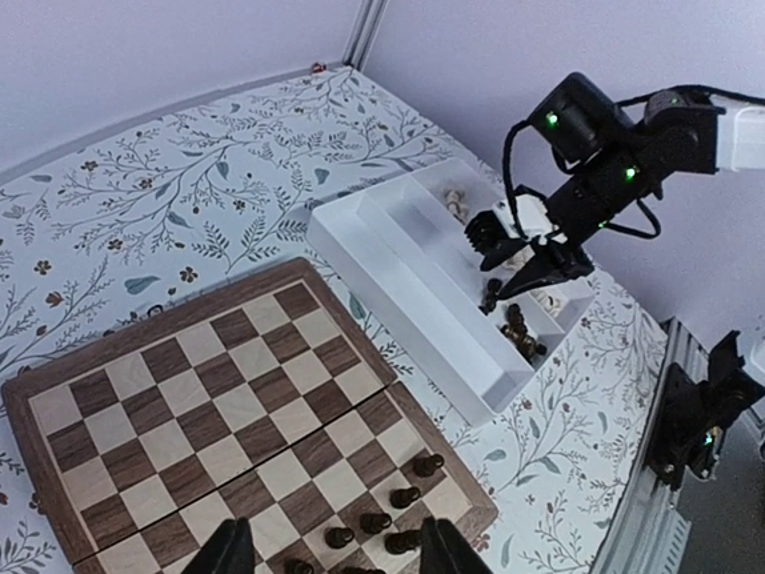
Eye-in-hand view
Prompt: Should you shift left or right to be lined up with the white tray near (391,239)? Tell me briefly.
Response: right

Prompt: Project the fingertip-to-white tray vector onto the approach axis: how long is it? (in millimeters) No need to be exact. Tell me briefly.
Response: Approx. 408mm.

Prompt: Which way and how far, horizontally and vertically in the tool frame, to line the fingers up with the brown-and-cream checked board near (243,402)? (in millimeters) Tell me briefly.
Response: Go 69mm to the left and 115mm down.

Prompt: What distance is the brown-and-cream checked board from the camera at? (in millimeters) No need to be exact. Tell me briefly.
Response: 325mm, roughly.

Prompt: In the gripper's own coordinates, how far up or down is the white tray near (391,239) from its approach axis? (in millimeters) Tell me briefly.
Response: It's 52mm down.

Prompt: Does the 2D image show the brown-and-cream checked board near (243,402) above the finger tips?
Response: Yes.

